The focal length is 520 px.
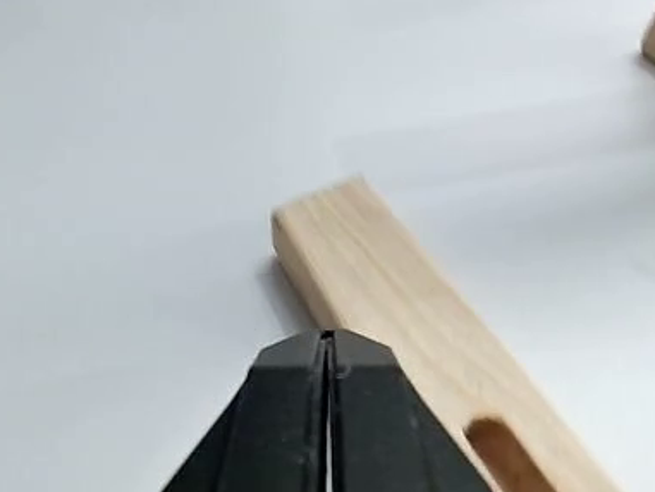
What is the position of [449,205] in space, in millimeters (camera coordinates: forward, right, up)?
(174, 40, 13)

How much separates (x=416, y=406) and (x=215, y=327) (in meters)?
0.09

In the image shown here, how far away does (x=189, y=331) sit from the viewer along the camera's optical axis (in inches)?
5.74

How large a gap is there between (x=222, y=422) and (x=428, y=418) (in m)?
0.03

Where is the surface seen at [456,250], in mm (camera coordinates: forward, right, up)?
(160, 39, -2)

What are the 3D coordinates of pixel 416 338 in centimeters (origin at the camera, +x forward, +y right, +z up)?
(12.5, 2.2, -2.2)

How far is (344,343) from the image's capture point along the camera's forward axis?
8.1cm

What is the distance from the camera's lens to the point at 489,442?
0.358ft

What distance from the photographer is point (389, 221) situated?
0.504ft

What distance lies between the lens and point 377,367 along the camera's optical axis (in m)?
0.07

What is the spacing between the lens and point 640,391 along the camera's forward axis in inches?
4.92

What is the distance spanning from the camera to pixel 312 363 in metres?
0.08

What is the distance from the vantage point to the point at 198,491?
0.06 m

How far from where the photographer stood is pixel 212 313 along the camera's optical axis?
0.15 m

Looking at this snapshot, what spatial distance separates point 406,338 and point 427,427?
62 mm
